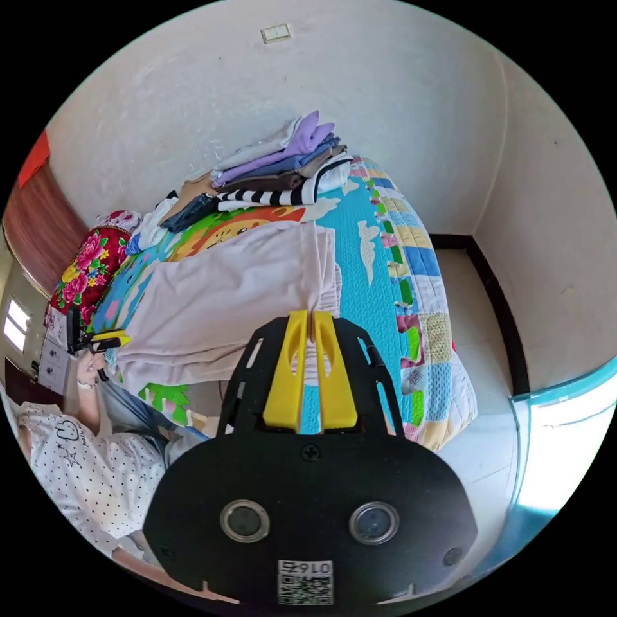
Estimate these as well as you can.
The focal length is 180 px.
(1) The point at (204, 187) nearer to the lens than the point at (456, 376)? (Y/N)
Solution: N.
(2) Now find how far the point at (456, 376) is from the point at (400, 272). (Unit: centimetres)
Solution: 17.5cm.
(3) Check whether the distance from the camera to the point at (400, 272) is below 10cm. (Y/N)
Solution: N.
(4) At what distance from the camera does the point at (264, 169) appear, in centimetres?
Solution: 39.3cm.
